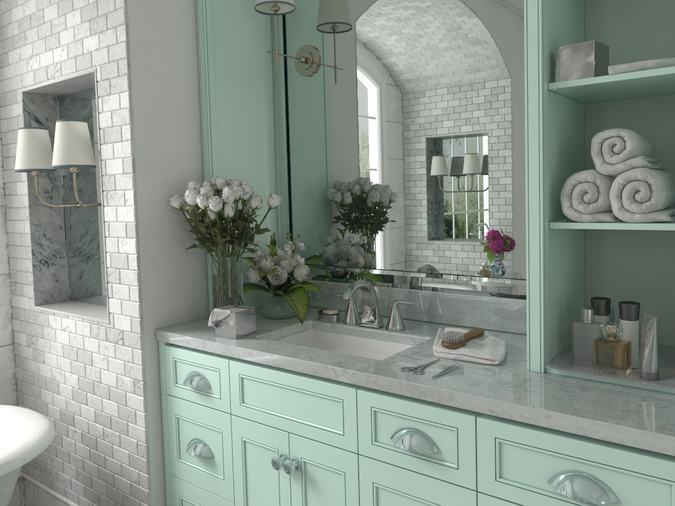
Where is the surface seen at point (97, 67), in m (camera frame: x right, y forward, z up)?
(-1.03, 2.50, 0.69)

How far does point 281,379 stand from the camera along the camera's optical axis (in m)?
2.05

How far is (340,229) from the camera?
2.75 meters

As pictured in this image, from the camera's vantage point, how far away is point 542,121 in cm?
172

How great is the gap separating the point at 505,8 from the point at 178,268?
1.71 metres

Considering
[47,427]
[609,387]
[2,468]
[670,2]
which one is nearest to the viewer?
[609,387]

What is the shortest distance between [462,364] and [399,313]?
0.53 meters

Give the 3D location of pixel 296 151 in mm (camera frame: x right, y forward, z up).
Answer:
(-204, 2894, 380)

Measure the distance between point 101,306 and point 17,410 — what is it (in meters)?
0.58

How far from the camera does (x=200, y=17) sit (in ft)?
8.57

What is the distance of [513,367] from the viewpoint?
1.83 metres

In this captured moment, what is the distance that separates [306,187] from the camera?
2.87 meters

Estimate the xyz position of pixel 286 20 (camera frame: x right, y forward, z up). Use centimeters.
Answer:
(-25, 288, 103)

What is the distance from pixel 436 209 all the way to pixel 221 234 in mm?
908

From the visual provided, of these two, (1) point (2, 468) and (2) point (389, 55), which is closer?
(1) point (2, 468)

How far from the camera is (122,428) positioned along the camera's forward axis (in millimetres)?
2566

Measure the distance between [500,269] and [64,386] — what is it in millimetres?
2154

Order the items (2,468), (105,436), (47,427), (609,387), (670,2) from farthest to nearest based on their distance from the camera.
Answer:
(105,436) → (47,427) → (2,468) → (670,2) → (609,387)

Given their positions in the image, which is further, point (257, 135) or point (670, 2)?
point (257, 135)

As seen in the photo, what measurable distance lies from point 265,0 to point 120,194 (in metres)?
1.05

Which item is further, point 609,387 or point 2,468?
point 2,468

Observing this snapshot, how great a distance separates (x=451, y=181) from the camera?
2383 mm

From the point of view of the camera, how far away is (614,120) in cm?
200
